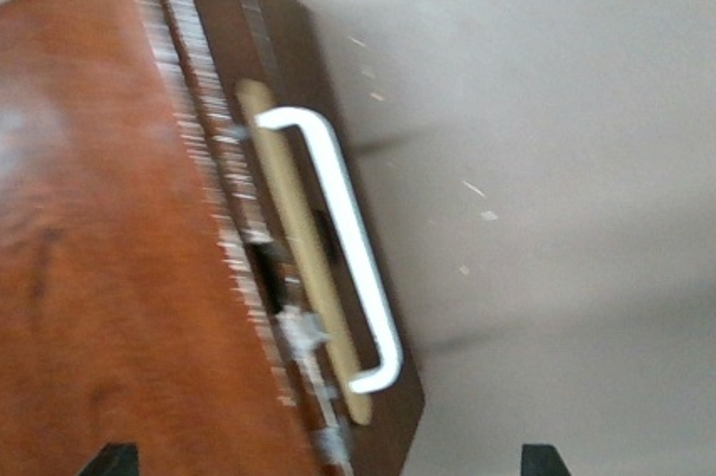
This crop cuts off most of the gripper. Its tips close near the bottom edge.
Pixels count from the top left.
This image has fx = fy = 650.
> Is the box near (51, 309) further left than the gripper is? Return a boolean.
True
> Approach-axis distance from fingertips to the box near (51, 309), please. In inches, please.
7.2in.
